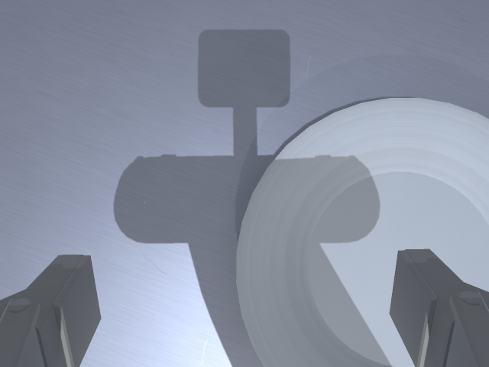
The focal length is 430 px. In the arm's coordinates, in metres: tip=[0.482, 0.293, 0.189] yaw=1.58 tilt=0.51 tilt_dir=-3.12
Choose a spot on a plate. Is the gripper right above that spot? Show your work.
Plate: pixel (357, 227)
Where the gripper would land: (246, 259)
Error right in the picture ≈ 0.080 m
Error up in the picture ≈ 0.020 m
Picture right, in the arm's axes = (cos(yaw), sin(yaw)) = (cos(1.58), sin(1.58)) = (-0.009, 1.000)
Picture up, in the arm's axes = (-sin(yaw), cos(yaw)) = (-1.000, -0.009)
Move = error right × picture right + error up × picture up = 0.080 × (-0.009, 1.000) + 0.020 × (-1.000, -0.009) = (-0.021, 0.080) m
New position = tip + move = (0.482, 0.293) + (-0.021, 0.080) = (0.461, 0.373) m
Distance to move = √((-0.021)² + 0.080²) = 0.083 m
Lined up (within 0.02 m)? 0.083 ≥ 0.02, so no
